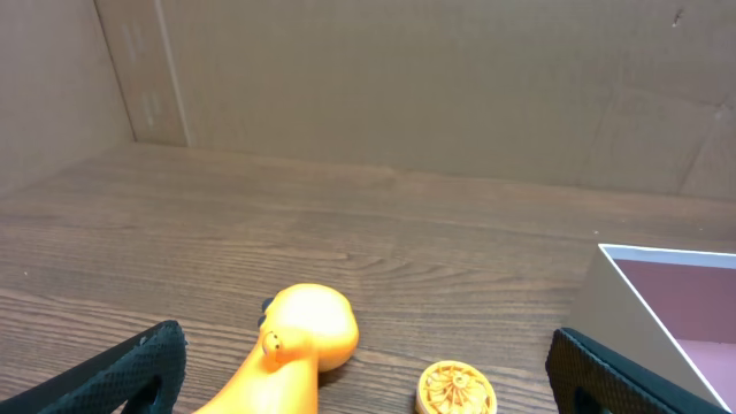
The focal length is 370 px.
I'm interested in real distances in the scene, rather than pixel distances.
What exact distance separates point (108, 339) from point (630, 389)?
35.6 centimetres

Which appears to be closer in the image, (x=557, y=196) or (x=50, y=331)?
(x=50, y=331)

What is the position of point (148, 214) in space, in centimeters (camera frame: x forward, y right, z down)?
(46.7, -27.8, 0.7)

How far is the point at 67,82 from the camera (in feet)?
1.81

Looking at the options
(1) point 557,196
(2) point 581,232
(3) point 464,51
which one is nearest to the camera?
(2) point 581,232

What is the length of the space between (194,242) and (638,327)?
0.41 meters

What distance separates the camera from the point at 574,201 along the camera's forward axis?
1.781 feet

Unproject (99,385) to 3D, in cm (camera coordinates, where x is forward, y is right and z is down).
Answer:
(6.6, -4.8, 3.2)

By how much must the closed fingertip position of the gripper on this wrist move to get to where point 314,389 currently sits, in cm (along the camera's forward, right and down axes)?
(12.7, -3.2, 7.4)

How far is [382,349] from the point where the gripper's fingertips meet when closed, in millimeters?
222

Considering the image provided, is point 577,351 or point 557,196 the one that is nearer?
point 577,351

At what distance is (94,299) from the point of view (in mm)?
337

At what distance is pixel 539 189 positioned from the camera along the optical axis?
1.880ft

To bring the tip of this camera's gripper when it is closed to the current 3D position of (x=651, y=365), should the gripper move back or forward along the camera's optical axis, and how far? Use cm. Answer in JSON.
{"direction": "forward", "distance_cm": 12.6}

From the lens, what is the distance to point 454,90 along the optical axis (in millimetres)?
543

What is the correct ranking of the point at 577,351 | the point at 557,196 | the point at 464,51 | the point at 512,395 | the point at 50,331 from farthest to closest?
the point at 557,196
the point at 464,51
the point at 50,331
the point at 512,395
the point at 577,351

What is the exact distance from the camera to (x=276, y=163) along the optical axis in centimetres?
61.8

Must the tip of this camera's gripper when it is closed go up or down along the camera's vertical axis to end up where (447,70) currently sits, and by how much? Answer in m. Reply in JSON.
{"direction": "up", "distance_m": 0.230}

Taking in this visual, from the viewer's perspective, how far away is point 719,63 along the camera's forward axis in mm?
478

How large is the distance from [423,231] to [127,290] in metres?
0.32

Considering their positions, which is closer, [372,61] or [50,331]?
[50,331]

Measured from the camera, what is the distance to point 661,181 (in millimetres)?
562

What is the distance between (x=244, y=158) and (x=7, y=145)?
0.30 m

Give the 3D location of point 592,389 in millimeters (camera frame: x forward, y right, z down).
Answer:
(77, 47, 38)

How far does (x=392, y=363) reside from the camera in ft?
0.95

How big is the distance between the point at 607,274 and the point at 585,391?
237 millimetres

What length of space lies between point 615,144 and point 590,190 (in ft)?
0.25
